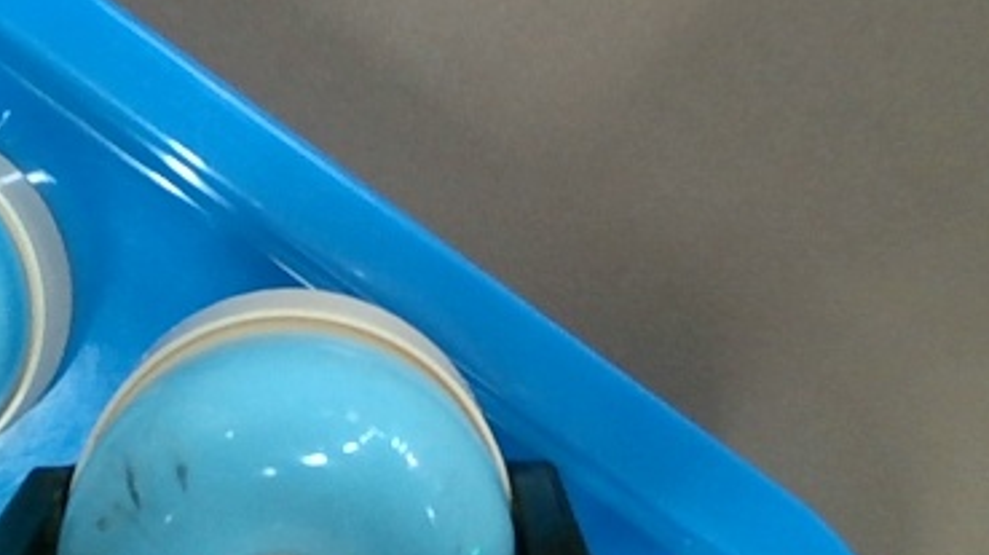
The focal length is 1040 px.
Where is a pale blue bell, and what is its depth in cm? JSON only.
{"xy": [280, 540], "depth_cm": 11.3}
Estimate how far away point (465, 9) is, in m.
0.187
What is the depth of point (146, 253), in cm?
19.2
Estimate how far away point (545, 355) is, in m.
0.159
